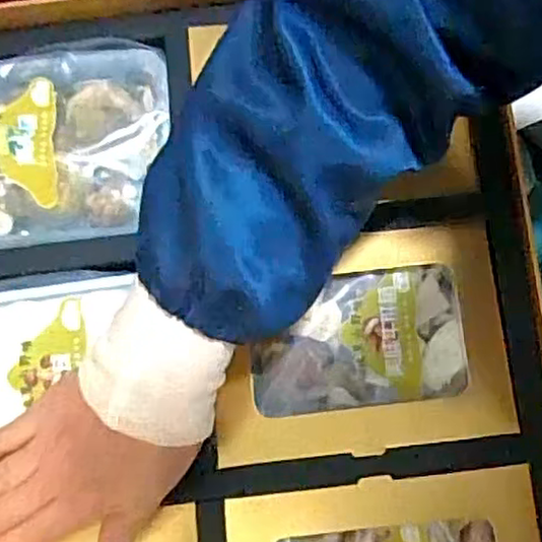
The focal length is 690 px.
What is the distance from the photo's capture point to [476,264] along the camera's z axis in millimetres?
409

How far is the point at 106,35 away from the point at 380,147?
24.8 cm

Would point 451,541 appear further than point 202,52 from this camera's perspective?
No

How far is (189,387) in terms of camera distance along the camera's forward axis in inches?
13.84

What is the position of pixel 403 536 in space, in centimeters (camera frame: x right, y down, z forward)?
(7.5, 15.0, 37.6)

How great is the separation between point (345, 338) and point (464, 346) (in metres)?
0.072

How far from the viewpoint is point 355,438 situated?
0.394 meters

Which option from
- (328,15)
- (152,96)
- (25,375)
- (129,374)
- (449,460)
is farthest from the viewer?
(152,96)

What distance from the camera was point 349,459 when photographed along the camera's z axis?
39.2 cm

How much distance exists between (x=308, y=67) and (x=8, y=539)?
0.995 feet

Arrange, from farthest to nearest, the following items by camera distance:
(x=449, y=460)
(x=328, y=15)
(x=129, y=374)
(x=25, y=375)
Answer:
(x=25, y=375), (x=449, y=460), (x=129, y=374), (x=328, y=15)

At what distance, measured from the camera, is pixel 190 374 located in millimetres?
347

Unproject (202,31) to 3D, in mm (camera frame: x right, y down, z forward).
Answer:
(-42, -155, 465)

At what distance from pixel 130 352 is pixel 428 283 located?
181 millimetres

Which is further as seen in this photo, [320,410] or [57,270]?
[57,270]

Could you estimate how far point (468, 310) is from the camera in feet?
1.333

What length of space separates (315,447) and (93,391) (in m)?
0.126

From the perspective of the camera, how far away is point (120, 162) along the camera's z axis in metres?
0.459

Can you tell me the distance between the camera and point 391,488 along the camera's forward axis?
382mm

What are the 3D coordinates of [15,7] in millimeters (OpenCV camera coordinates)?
(-161, -169, 480)

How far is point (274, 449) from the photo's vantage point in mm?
400

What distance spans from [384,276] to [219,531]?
17.8 centimetres

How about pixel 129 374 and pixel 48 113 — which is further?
pixel 48 113
